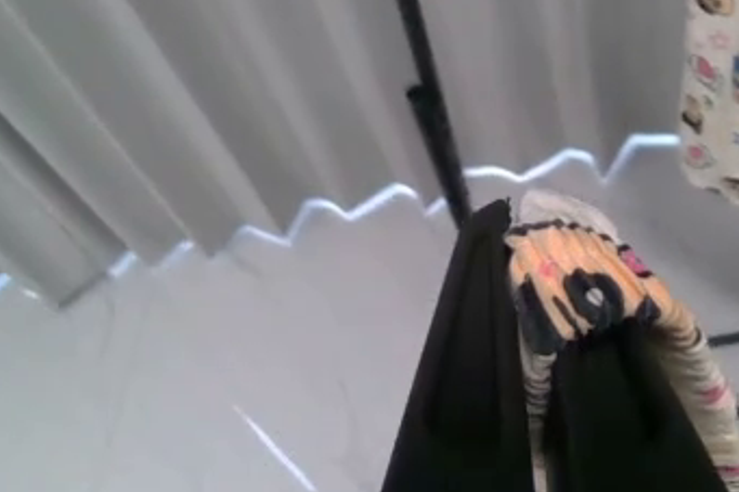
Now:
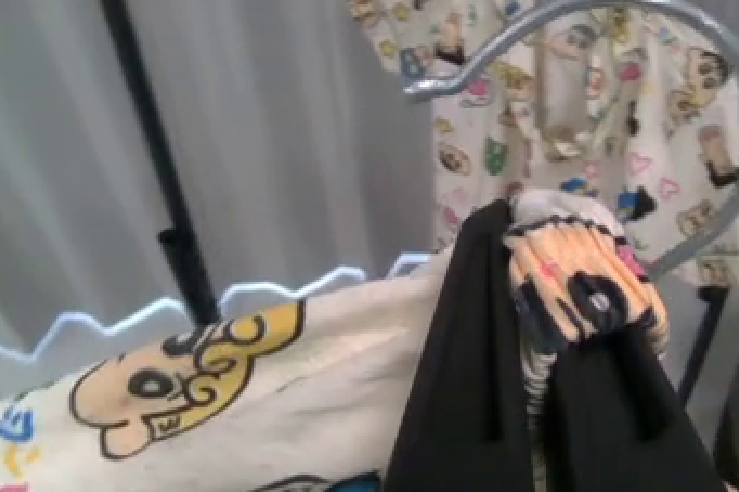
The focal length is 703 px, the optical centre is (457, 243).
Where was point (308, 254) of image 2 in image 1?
[536, 137]
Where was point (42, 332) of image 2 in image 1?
[292, 217]
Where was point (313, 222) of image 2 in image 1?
[539, 102]
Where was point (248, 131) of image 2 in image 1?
[473, 6]
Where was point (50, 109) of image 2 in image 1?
out of view
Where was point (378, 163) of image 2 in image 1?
[608, 33]
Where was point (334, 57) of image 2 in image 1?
out of view
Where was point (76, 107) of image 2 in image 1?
out of view
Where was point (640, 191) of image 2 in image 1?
out of view
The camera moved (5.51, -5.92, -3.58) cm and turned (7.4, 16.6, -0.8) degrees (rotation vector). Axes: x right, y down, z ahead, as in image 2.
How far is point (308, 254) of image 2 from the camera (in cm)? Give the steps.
In image 1: (536, 137)
Lens distortion: small
Corrected for the turn = (536, 137) rotated by (-7.4, -16.6, 0.8) degrees = (331, 228)
Parallax in y = 228 - 254 = -26 px
Pixels from centre = 228 - 243 = -15 px
Depth = (focal length × move down - pixels from centre × move ahead) / parallax = (703 × (-5.92) - (-15) × (-3.58)) / (-26) = (-4161.76 - 53.7) / (-26) = -4215.46 / (-26) = 162.1 cm
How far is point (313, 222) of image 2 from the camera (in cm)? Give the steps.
In image 1: (539, 102)
Lens distortion: small
Corrected for the turn = (539, 102) rotated by (-7.4, -16.6, 0.8) degrees = (335, 194)
Parallax in y = 194 - 222 = -28 px
Pixels from centre = 194 - 243 = -49 px
Depth = (focal length × move down - pixels from centre × move ahead) / parallax = (703 × (-5.92) - (-49) × (-3.58)) / (-28) = (-4161.76 - 175.42) / (-28) = -4337.18 / (-28) = 154.9 cm
